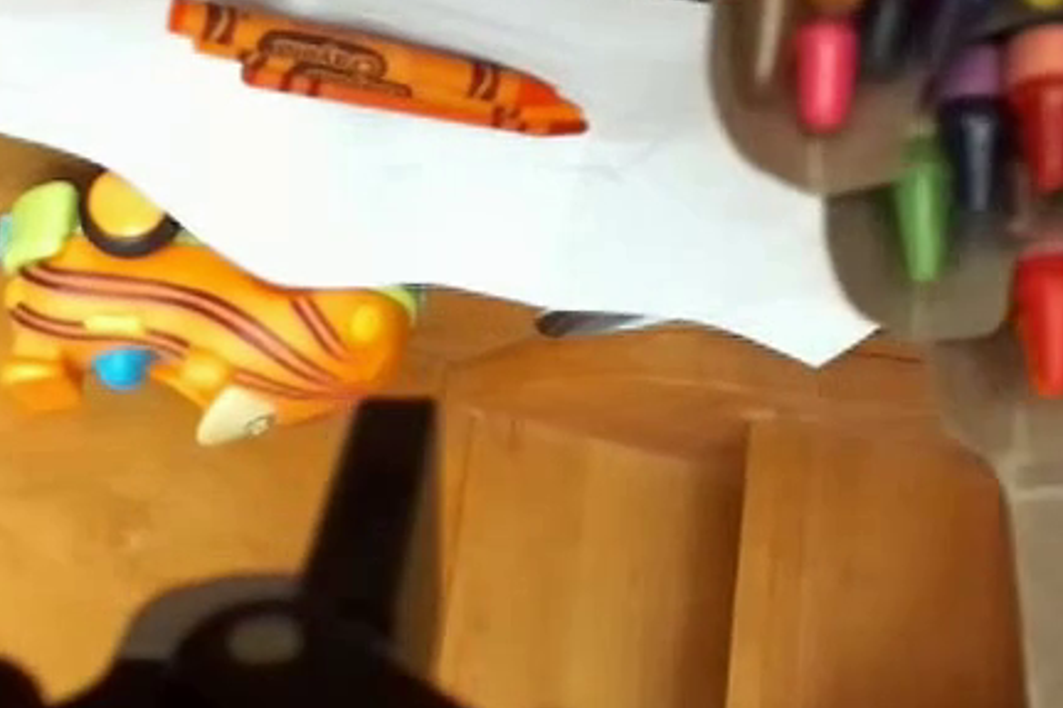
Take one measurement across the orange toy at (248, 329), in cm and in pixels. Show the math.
Actual span ≈ 11.5 cm
Opposite edges: (1, 274), (398, 363)
Span in the image = √((398 − 1)² + (363 − 274)²) = 407 px
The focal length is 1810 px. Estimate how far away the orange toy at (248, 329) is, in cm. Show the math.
Depth = focal length × actual span ÷ span in the image = 1810 × 11.5 ÷ 407 = 51.1 cm
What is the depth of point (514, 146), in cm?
45.9
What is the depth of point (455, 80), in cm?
41.2
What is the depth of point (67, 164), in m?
0.52
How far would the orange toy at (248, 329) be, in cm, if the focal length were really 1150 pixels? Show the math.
Depth = focal length × actual span ÷ span in the image = 1150 × 11.5 ÷ 407 = 32.5 cm
